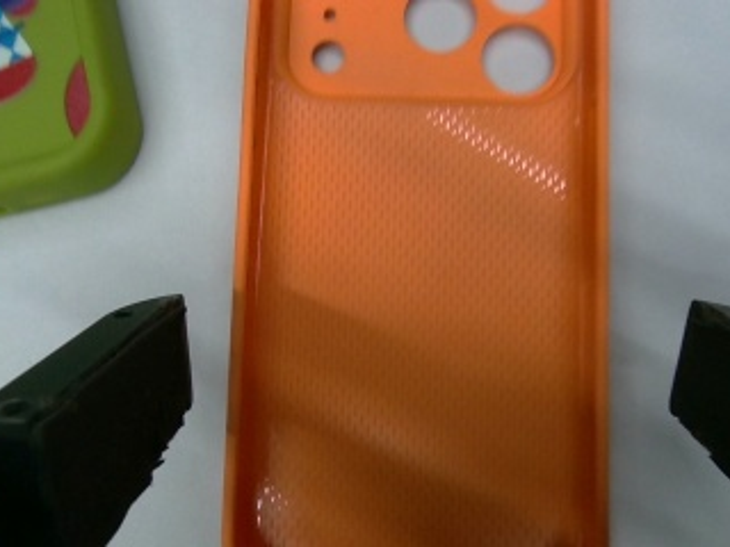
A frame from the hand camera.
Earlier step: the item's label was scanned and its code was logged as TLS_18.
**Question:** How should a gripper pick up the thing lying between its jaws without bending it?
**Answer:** Grip its side edges gently

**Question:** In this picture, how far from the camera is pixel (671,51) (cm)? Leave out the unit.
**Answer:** 10.6

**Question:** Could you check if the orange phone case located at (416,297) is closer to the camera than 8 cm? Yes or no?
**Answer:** No.

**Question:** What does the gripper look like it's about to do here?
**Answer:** It seems to be lining up its jaws to pick up the orange phone case.

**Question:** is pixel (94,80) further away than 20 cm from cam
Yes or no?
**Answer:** No.

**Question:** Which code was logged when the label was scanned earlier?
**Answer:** TLS_18

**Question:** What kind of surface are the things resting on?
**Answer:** A plain, whitish surface

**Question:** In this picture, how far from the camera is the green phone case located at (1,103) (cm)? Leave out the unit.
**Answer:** 10.7

